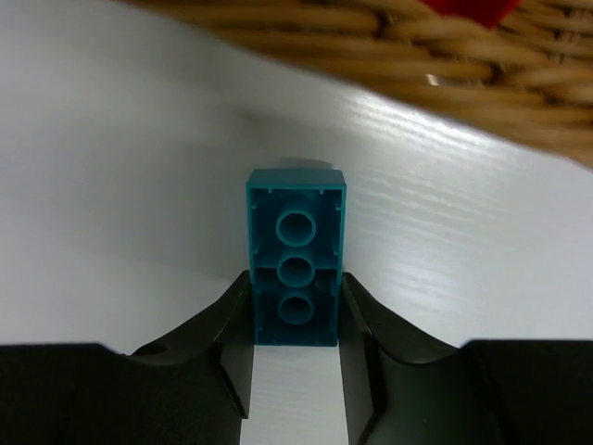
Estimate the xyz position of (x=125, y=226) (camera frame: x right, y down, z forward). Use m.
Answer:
(-0.071, 0.000, 0.144)

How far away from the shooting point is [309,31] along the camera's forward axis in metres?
0.065

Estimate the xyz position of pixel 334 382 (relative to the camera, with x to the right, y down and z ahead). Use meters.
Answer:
(0.015, 0.074, 0.172)

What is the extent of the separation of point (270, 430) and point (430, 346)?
0.143 metres

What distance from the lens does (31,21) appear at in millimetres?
118

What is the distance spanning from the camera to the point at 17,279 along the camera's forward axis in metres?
0.154

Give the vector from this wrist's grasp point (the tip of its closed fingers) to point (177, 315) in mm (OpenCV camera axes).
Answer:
(-52, 17, 11)

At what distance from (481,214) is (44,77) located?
0.165m

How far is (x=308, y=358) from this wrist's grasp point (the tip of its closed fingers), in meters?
0.043

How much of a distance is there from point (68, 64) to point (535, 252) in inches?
7.35

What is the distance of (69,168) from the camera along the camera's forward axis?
0.445 feet

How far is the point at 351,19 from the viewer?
0.064 meters

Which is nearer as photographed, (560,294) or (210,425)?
(210,425)

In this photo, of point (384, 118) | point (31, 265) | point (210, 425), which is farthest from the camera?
point (31, 265)

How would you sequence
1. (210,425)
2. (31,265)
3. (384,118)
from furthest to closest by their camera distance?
(31,265), (384,118), (210,425)

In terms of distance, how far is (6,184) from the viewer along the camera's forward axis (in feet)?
0.454

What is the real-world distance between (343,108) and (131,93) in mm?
74

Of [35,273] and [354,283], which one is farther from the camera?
[35,273]

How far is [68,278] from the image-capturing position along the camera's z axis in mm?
154

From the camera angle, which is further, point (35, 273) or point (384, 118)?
point (35, 273)

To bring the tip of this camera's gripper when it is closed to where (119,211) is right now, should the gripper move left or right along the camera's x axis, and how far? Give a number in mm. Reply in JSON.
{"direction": "left", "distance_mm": 69}

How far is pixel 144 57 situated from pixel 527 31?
0.122 metres

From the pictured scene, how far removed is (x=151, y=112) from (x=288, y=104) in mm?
49

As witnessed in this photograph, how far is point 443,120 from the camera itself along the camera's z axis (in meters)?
0.127

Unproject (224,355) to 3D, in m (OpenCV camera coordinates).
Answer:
(-0.018, 0.030, 0.085)

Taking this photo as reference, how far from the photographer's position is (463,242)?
0.144m

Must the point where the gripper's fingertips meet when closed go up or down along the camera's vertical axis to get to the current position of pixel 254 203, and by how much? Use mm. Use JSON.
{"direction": "up", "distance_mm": 29}
